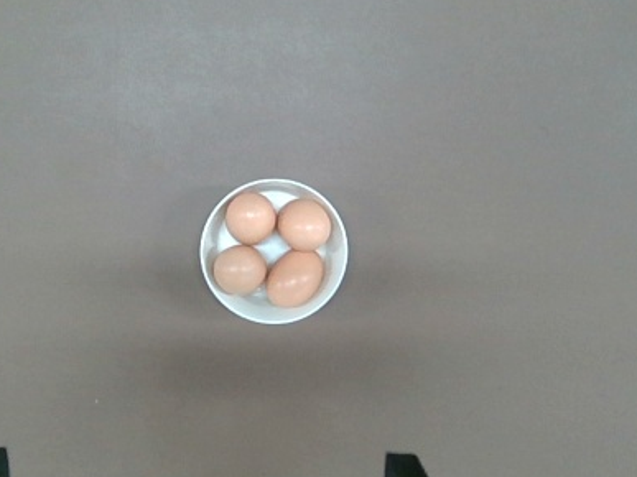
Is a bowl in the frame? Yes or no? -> Yes
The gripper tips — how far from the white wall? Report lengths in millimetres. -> White wall not found
